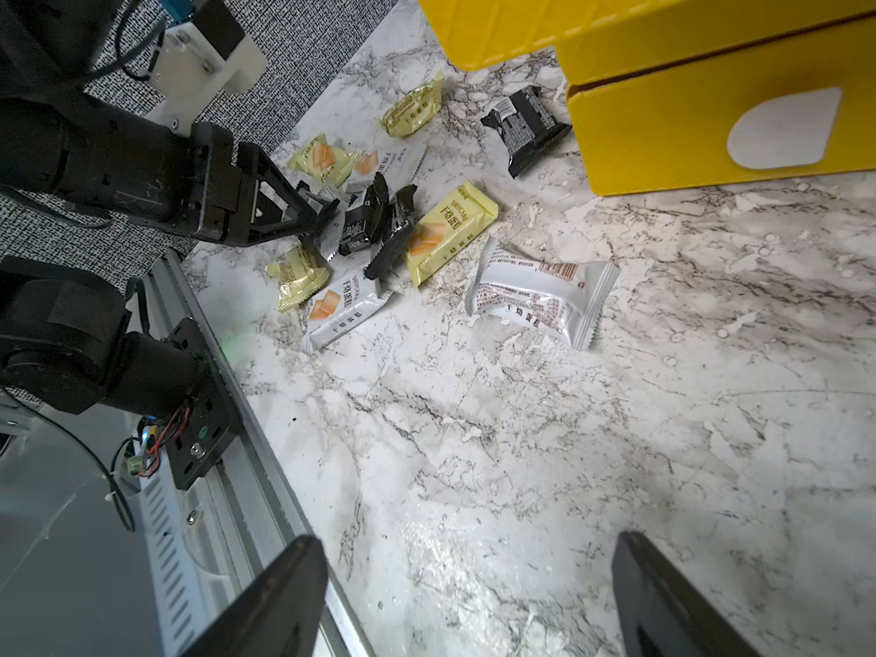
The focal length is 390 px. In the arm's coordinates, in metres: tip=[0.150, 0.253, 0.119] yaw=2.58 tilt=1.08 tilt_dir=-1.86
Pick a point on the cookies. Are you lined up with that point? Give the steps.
Cookies: at (449, 231)
Where the gripper would land if lowered straight down: (576, 577)
Offset right in the image ~ -0.065 m
Offset up in the image ~ 0.216 m
Image right, in the arm's axes = (cos(yaw), sin(yaw)) = (cos(2.58), sin(2.58)) = (-0.846, 0.533)
Image up, in the arm's axes = (-sin(yaw), cos(yaw)) = (-0.533, -0.846)
Move = offset right * image right + offset up * image up = -0.065 * (-0.846, 0.533) + 0.216 * (-0.533, -0.846) = (-0.060, -0.217) m
Goal = tip + move = (0.150, 0.253) + (-0.060, -0.217) = (0.090, 0.036) m
Distance to move = sqrt((-0.060)**2 + (-0.217)**2) = 0.225 m
Lined up (within 0.02 m)? 0.225 >= 0.02, so no
